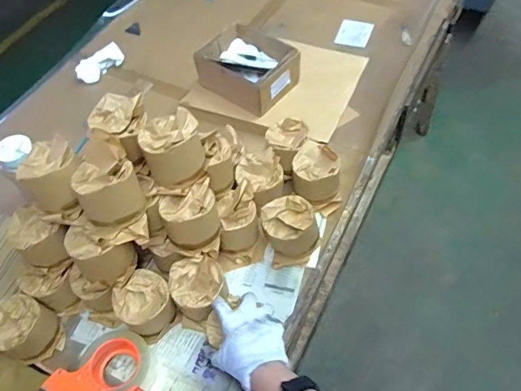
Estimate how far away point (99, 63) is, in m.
1.136
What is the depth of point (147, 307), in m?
0.692
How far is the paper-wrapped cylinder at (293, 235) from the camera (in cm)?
79.2
